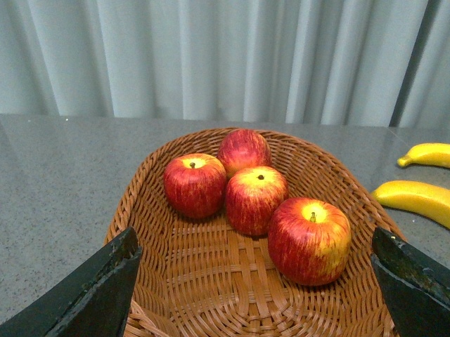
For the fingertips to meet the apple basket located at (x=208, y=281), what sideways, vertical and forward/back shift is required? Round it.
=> 2 cm to the left / 14 cm down / 9 cm forward
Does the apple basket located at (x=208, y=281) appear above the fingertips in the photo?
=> no
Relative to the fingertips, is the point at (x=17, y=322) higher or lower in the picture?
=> lower
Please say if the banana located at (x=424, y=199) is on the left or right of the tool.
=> right
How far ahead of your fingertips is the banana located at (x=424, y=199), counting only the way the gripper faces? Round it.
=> 20 cm
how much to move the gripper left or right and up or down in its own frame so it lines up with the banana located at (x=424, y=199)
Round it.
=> 24 cm to the right / 13 cm down
